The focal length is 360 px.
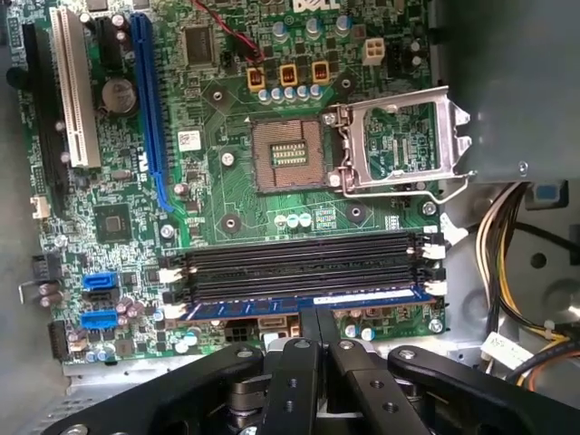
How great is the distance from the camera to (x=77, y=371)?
0.761 feet

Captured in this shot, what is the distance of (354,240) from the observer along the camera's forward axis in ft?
0.684

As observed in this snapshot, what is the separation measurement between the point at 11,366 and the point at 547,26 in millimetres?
290

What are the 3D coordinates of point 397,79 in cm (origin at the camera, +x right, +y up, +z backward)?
(6.1, 8.2, -20.4)

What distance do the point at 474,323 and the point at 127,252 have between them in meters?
0.222

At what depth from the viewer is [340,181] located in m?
0.208

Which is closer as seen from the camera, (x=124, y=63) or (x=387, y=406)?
(x=387, y=406)

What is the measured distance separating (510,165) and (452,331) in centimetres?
12.2

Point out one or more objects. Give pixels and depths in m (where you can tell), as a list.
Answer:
- processor socket [285,154]: 0.209 m
- motherboard [227,227]: 0.214 m
- ram [308,302]

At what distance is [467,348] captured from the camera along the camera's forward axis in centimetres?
22.2

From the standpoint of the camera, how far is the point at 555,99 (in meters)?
0.122

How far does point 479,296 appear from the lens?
0.740 ft

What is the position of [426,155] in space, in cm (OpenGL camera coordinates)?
(7.9, 3.8, -20.7)

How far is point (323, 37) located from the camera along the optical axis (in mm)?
202

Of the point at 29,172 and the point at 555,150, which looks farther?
the point at 29,172

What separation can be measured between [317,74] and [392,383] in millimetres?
164

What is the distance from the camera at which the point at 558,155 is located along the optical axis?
0.123m
